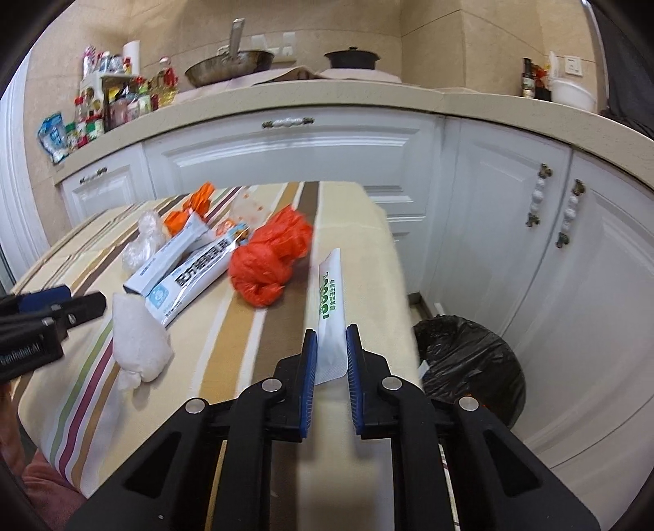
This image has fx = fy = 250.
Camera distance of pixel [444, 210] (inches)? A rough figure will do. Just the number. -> 26
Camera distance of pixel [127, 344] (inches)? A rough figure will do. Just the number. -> 4
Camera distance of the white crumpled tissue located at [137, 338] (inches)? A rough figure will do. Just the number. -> 5
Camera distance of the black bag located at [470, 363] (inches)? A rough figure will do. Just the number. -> 17
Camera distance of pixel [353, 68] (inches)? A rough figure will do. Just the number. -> 25
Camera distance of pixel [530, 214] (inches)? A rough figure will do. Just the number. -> 13
